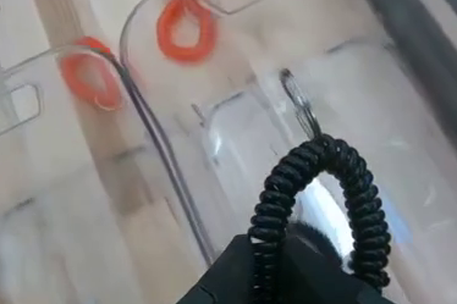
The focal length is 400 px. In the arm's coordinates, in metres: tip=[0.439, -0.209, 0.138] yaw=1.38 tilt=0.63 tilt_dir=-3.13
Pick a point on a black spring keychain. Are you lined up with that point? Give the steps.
Black spring keychain: at (324, 156)
Spot straight below the gripper: (280, 271)
Offset right in the image ≈ 0.015 m
Offset up in the image ≈ 0.020 m
Image right, in the arm's axes = (cos(yaw), sin(yaw)) = (cos(1.38), sin(1.38)) = (0.190, 0.982)
Image up, in the arm's axes = (-sin(yaw), cos(yaw)) = (-0.982, 0.190)
Move = offset right × image right + offset up × image up = 0.015 × (0.190, 0.982) + 0.020 × (-0.982, 0.190) = (-0.017, 0.019) m
New position = tip + move = (0.439, -0.209) + (-0.017, 0.019) = (0.422, -0.190) m
Distance to move = √((-0.017)² + 0.019²) = 0.025 m
Lined up (within 0.02 m)? 0.025 ≥ 0.02, so no
